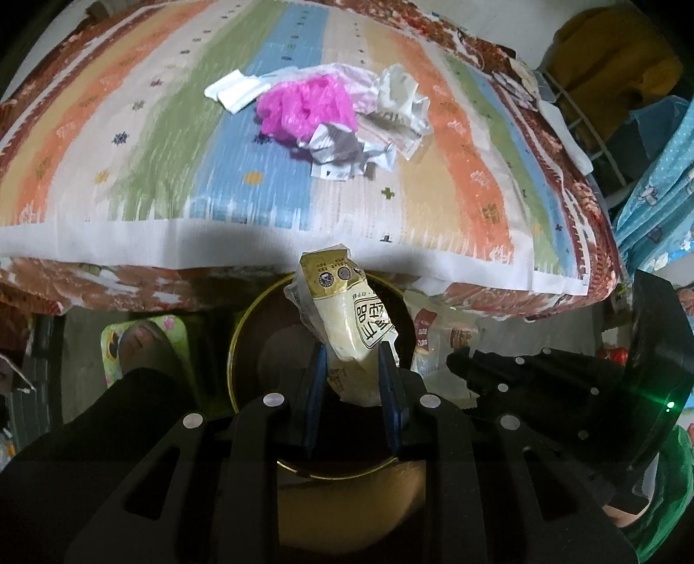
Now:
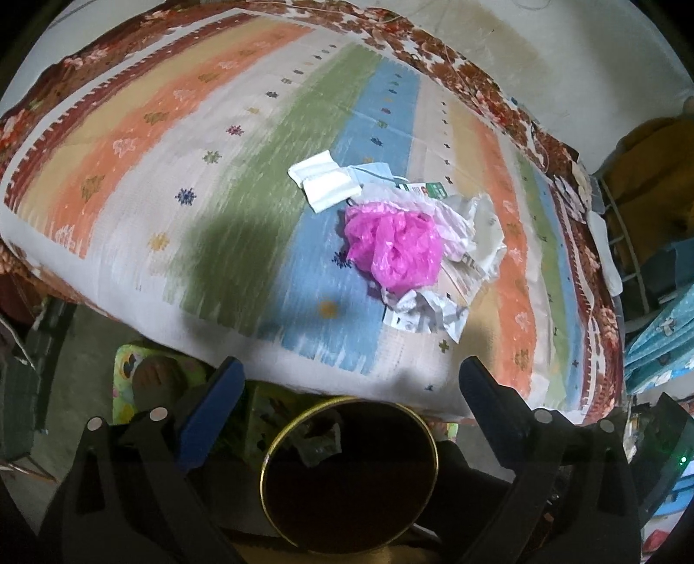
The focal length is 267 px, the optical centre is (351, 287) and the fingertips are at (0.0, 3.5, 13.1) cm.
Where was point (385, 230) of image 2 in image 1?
[289, 95]
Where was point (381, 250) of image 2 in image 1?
[289, 110]
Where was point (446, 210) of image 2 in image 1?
[348, 70]
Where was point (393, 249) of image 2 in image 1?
[303, 110]
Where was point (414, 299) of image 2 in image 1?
[327, 135]
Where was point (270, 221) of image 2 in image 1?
[191, 129]
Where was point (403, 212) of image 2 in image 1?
[305, 81]
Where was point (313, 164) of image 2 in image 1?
[226, 82]
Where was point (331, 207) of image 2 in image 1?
[246, 106]
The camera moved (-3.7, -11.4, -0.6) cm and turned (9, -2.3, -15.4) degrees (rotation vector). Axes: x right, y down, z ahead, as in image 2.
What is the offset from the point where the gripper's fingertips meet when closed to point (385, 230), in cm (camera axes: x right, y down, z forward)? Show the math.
In image 1: (289, 95)
Lens distortion: too large to triangulate
Estimated depth ≈ 25.2 cm
Right of the camera ≈ 3.3 cm
Down from the camera ≈ -5.5 cm
Offset = (right, down, depth) − fingertips = (3.3, -5.5, 25.2) − (0.0, 3.5, 13.1) = (3.3, -9.0, 12.1) cm
Is that point where the fingertips would close? no
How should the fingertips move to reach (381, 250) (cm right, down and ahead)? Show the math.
In image 1: (289, 110)
Lens distortion: too large to triangulate
Estimated depth ≈ 24.6 cm
Right of the camera = (x − centre x) × depth ÷ focal length = (381 − 351) × 24.6 ÷ 267 = 2.8 cm
Down from the camera = (y − centre y) × depth ÷ focal length = (250 − 287) × 24.6 ÷ 267 = -3.4 cm
Offset = (right, down, depth) − fingertips = (2.8, -3.4, 24.6) − (0.0, 3.5, 13.1) = (2.8, -6.9, 11.5) cm
Is that point where the fingertips would close? no
